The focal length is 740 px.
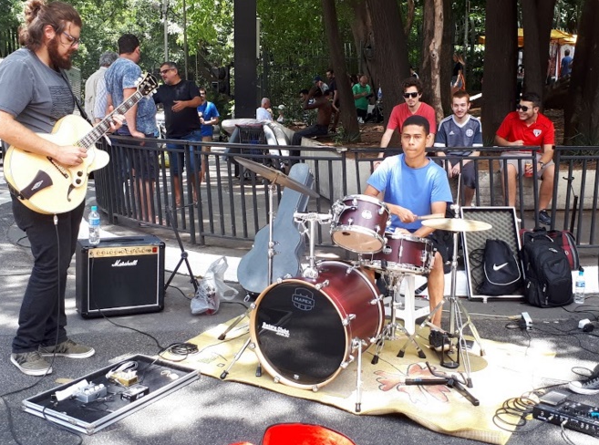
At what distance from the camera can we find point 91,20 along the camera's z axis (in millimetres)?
54106

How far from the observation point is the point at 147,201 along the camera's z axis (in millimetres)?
8747

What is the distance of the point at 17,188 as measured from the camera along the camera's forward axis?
4785 mm

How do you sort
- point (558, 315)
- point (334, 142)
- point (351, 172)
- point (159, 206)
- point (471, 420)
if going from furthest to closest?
point (334, 142) > point (351, 172) > point (159, 206) > point (558, 315) > point (471, 420)

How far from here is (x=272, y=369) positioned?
4.91 meters

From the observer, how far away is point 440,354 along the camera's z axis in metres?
5.37

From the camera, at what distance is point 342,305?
4.45 meters

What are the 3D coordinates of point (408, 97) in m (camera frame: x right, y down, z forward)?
(1.30, -1.49, 8.65)

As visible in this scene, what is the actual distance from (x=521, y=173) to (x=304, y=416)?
4167mm

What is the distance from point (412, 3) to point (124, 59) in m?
14.6

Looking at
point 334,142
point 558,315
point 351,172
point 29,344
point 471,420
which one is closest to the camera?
point 471,420

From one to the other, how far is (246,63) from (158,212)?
6.23 metres

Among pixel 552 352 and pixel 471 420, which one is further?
pixel 552 352

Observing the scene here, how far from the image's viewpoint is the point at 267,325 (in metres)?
4.81

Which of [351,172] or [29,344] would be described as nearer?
[29,344]

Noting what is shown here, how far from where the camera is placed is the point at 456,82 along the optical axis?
15.5 metres

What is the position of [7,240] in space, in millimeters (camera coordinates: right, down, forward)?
(-3576, 213, 9210)

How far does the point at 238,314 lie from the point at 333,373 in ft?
6.59

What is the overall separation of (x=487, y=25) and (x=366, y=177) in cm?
352

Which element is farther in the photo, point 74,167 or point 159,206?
point 159,206

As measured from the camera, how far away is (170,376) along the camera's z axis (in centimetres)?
500

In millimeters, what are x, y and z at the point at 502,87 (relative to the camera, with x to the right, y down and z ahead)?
(3370, -2228, 11985)

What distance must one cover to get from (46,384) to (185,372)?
2.96 ft
